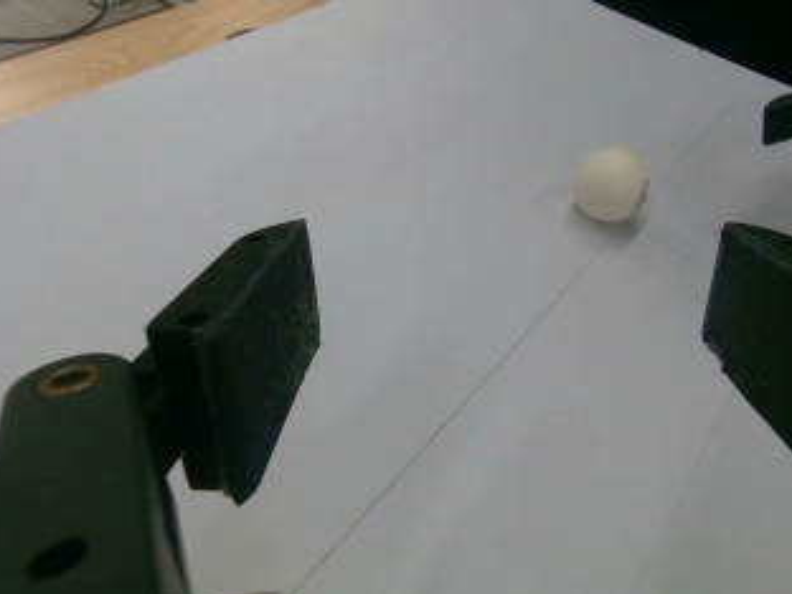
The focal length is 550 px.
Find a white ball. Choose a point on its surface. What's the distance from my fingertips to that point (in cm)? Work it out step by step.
Where the fingertips would meet: at (501, 280), depth ≈ 10.8 cm
White ball: at (613, 184), depth ≈ 28.8 cm
Forward = object depth - fingertip depth = 28.8 - 10.8 = 18.0 cm
Right of the fingertips ≈ 6.6 cm
Down from the fingertips ≈ -5.9 cm
Distance = sqrt(forward^2 + right^2 + down^2) = sqrt(18.0^2 + 6.6^2 + (-5.9)^2) = 20.1 cm
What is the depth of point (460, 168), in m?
0.33
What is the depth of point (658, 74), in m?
0.44
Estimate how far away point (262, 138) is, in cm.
32.5
